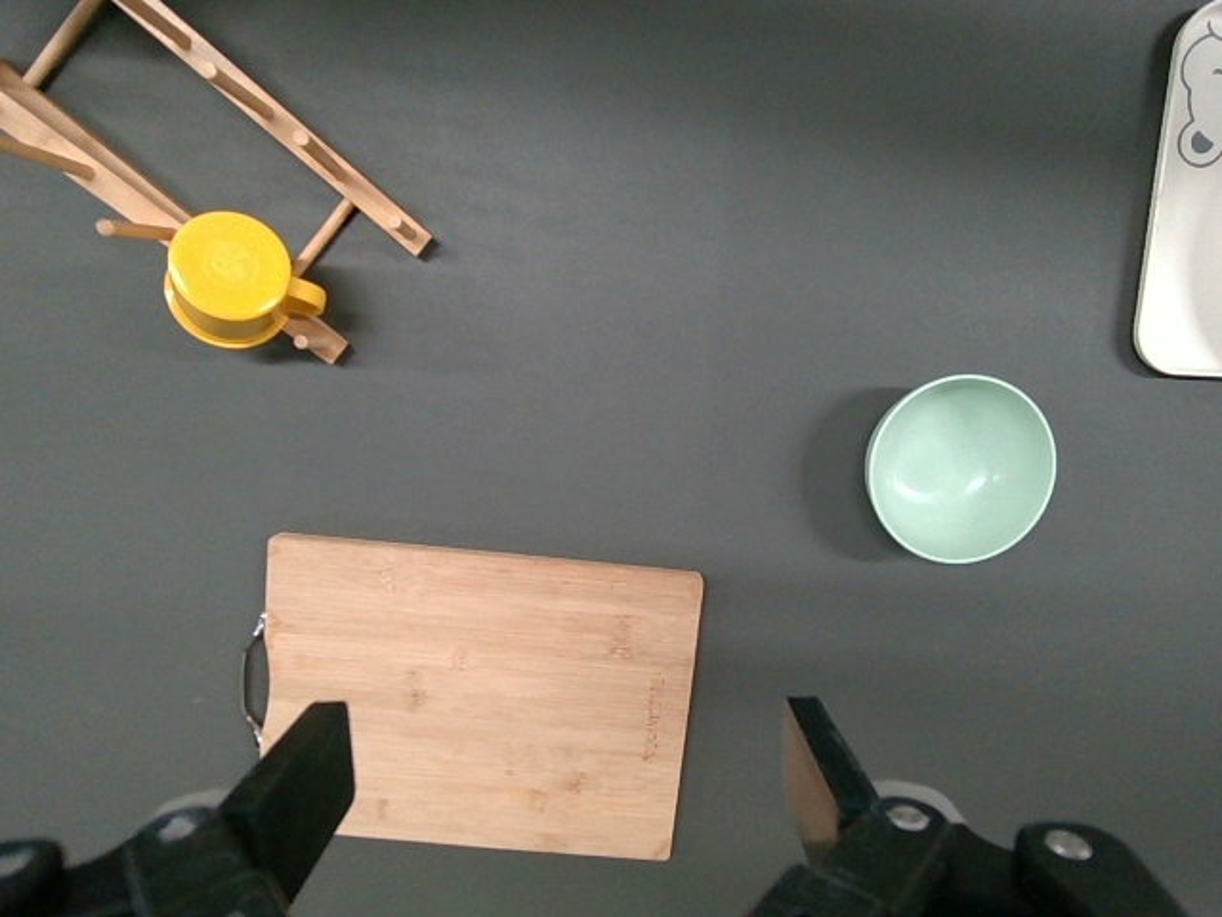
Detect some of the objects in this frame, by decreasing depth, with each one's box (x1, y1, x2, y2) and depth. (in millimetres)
1. wooden cutting board: [262, 535, 703, 860]; 576 mm
2. light green bowl: [865, 374, 1056, 564]; 563 mm
3. wooden mug rack: [0, 0, 433, 363]; 457 mm
4. yellow mug: [164, 212, 327, 350]; 444 mm

